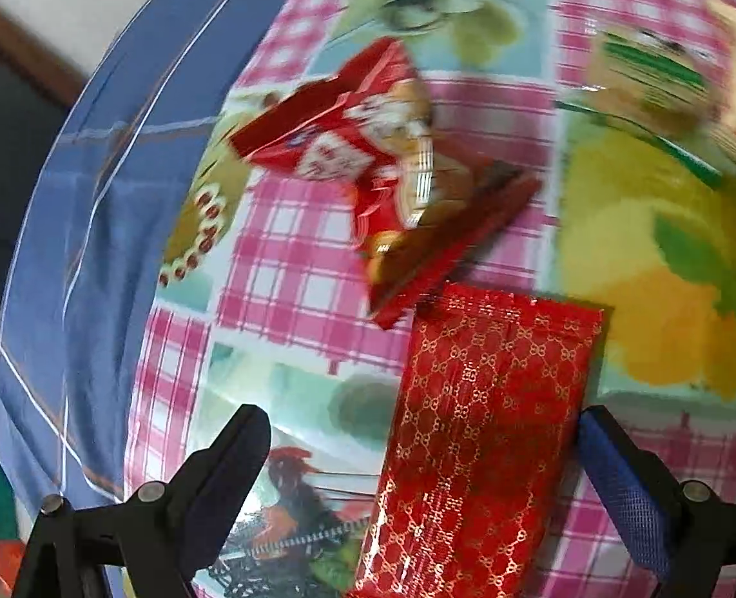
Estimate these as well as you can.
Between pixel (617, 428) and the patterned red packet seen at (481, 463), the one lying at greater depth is the patterned red packet seen at (481, 463).
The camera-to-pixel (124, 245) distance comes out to nineteen centimetres.
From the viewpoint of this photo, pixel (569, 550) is ten centimetres away.
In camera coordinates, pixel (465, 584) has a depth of ten centimetres.
